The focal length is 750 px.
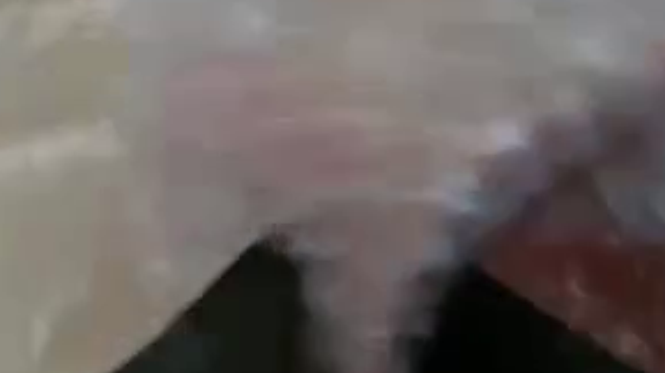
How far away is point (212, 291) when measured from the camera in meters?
0.083

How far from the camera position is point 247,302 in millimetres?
79

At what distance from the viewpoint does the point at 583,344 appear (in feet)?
0.236

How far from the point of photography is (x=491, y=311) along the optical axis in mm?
78

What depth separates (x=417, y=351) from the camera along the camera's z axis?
0.282ft

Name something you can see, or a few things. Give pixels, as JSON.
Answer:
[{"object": "bubble wrap", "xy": [350, 311]}]
